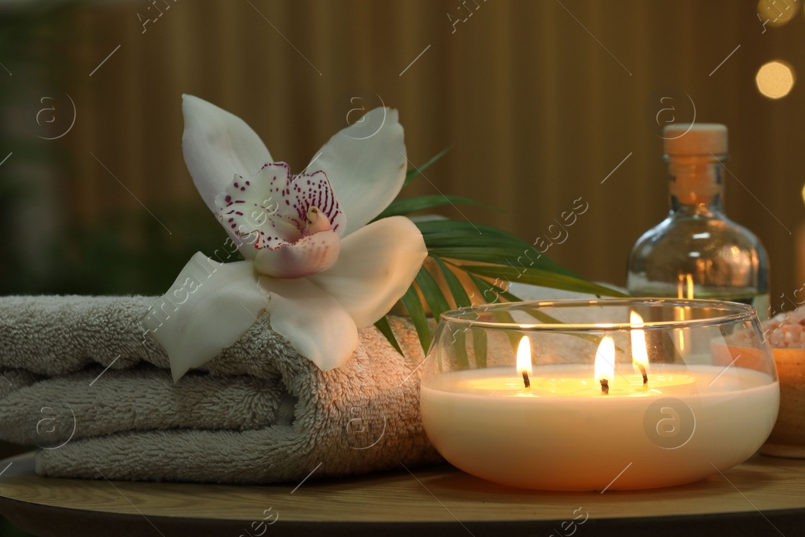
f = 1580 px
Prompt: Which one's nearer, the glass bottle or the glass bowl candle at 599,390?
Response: glass bowl candle

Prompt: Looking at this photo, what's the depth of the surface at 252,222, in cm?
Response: 63.4

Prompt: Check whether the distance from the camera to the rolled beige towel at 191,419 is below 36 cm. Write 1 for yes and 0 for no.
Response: 0

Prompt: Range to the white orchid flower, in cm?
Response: 64.0

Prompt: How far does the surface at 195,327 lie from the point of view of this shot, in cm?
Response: 61.7

